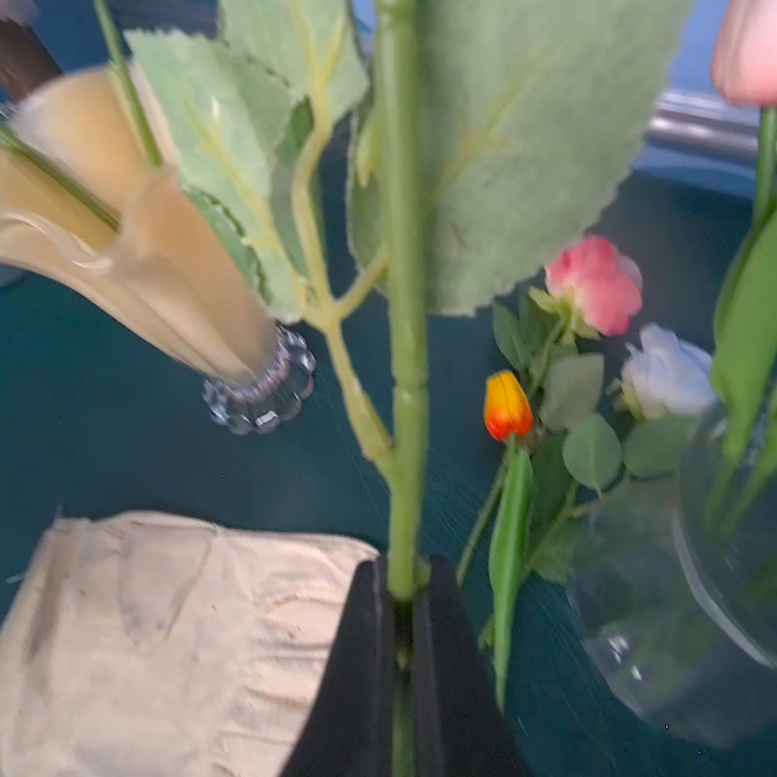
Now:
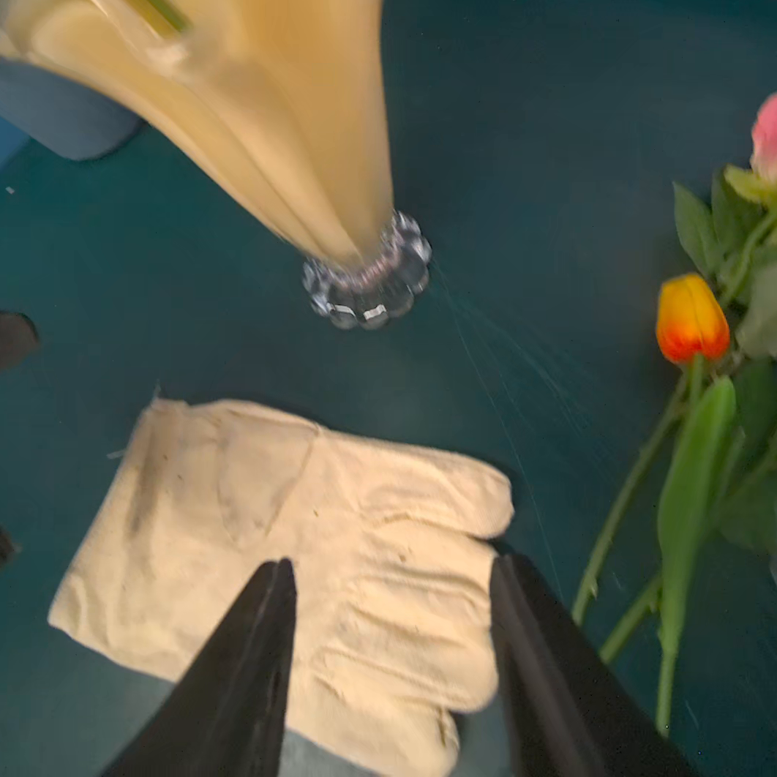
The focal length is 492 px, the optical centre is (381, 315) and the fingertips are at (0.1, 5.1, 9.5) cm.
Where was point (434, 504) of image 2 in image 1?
[318, 583]
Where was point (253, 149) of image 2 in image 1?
[159, 309]
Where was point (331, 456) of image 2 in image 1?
[229, 552]
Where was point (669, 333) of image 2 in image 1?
[491, 419]
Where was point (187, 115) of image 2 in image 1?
[108, 290]
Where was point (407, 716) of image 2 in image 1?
out of view
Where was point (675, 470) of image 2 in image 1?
[498, 528]
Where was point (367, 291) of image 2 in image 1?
[259, 400]
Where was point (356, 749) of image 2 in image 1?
out of view
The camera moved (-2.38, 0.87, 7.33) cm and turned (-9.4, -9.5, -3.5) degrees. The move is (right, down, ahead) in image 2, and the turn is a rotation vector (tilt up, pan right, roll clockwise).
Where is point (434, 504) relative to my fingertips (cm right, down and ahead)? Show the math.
In image 1: (318, 583)
Lens distortion: small
With the camera's turn undone = (318, 583) rotated by (9.4, 9.5, 3.5) degrees = (389, 483)
Parallax in x = 389 - 434 = -45 px
Pixels from centre = 389 - 381 = 8 px
Depth = (focal length * move right - pixels from centre * move ahead) / parallax = (492 * (-2.38) - 8 * 7.33) / (-45) = (-1170.96 - 58.64) / (-45) = -1229.6 / (-45) = 27.3 cm
Right of the camera: about 2.9 cm
Down from the camera: about 9.8 cm
From the fingertips = (right, down, depth) - fingertips = (2.9, 9.8, 27.3) - (0.1, 5.1, 9.5) = (2.8, 4.7, 17.8) cm
Between the fingers? no
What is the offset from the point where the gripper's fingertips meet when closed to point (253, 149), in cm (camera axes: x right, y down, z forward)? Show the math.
In image 1: (159, 309)
Lens distortion: small, but non-square pixels can throw off triangulation
Depth by eye: about 18.3 cm
Right of the camera: about -4.8 cm
Down from the camera: about -5.7 cm
From the fingertips = (right, down, depth) - fingertips = (-4.8, -5.7, 18.3) - (0.1, 5.1, 9.5) = (-4.9, -10.8, 8.8) cm
Between the fingers? no
